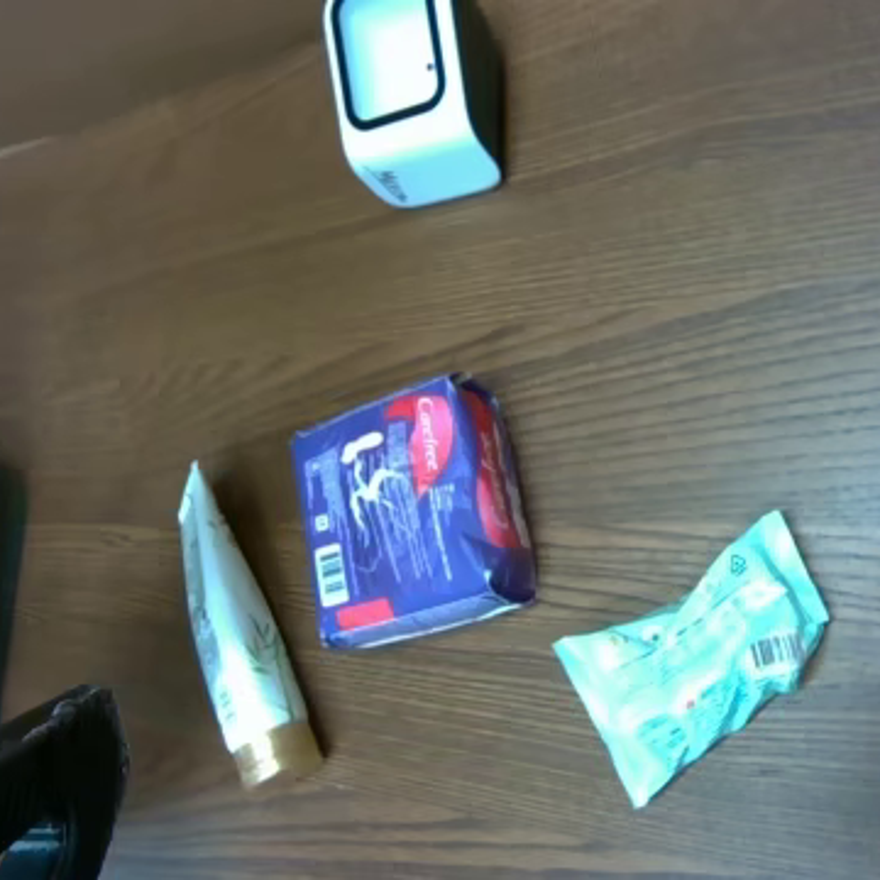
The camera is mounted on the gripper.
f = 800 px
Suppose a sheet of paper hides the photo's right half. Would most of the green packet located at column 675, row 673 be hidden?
yes

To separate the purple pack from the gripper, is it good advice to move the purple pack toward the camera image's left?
yes

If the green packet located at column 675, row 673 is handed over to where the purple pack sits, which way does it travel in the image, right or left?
left

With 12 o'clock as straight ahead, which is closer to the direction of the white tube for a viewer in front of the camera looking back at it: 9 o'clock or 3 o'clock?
3 o'clock

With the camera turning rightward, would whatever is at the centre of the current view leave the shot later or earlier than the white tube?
later

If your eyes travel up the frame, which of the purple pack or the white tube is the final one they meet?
the purple pack

